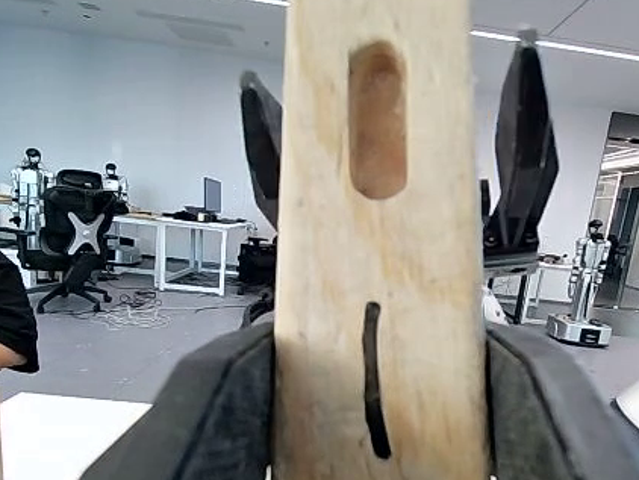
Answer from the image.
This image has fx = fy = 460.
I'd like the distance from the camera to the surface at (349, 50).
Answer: About 0.093 m from the camera.
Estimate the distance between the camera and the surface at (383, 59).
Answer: Roughly 0.094 m from the viewpoint.
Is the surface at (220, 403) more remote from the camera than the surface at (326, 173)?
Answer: No
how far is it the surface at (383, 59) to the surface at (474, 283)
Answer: Approximately 0.048 m.
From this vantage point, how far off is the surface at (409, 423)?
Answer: Somewhere near 0.076 m.
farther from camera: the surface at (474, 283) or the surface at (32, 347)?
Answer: the surface at (32, 347)
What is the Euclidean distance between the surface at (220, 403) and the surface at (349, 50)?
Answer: My estimate is 0.069 m.
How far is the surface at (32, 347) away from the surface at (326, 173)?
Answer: I get 1.132 m.
